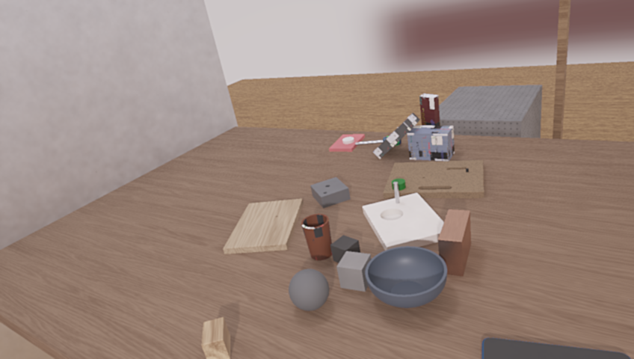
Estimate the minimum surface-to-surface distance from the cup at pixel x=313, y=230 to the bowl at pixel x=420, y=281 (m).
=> 0.099 m.
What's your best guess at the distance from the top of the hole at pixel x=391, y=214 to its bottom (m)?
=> 0.011 m.
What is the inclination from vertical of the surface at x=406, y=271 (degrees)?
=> 54°.
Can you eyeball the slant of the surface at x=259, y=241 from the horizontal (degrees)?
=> 0°.
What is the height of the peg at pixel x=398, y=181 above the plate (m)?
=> 0.014 m.
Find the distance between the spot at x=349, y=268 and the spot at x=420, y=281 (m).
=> 0.102 m.
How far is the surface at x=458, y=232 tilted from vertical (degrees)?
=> 89°.
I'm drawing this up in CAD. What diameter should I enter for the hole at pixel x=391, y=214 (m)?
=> 0.041 m.
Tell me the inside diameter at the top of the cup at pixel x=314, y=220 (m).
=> 0.040 m.
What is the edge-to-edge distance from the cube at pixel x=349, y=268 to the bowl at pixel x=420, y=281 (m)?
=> 0.005 m.
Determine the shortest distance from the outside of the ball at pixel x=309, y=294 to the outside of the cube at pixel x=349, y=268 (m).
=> 0.023 m.
